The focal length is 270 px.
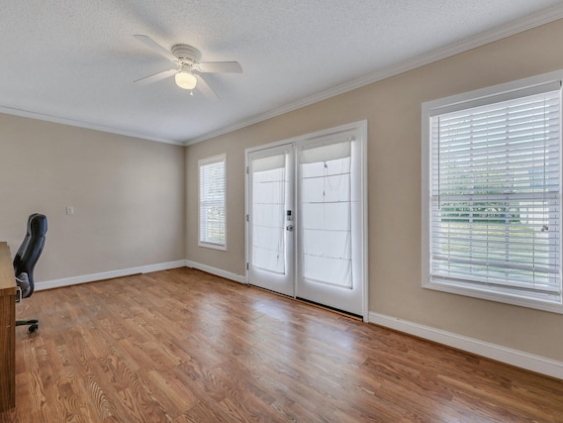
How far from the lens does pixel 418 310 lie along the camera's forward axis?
244 cm

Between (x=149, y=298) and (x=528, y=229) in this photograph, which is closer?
(x=528, y=229)

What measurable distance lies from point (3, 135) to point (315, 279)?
452 centimetres

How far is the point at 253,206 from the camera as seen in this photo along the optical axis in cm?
407

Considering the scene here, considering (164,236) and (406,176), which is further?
(164,236)

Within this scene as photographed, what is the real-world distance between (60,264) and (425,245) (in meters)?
4.88

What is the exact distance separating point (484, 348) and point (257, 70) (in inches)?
122

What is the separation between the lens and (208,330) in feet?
8.60

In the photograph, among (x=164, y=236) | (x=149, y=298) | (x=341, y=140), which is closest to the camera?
(x=341, y=140)

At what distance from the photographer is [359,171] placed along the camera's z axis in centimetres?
285

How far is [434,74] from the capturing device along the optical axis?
92.9 inches

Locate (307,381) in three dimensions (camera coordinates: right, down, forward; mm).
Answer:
(177, 1175, 1852)

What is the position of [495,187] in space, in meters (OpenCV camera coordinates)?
(1.66, -0.18, 2.08)

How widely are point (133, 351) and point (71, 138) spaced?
3544mm

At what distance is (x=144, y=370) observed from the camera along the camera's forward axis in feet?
6.50

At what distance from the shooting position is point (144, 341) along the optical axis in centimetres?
241

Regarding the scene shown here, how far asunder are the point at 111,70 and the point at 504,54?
11.2ft

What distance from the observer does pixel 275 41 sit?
2.18 m

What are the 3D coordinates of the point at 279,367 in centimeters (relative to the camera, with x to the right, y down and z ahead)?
(-2, 117, 203)

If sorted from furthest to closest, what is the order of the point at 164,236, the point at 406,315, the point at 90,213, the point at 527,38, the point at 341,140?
1. the point at 164,236
2. the point at 90,213
3. the point at 341,140
4. the point at 406,315
5. the point at 527,38

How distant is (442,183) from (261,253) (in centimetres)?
248

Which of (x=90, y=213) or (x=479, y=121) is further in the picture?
(x=90, y=213)

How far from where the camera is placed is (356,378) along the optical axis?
1875 mm
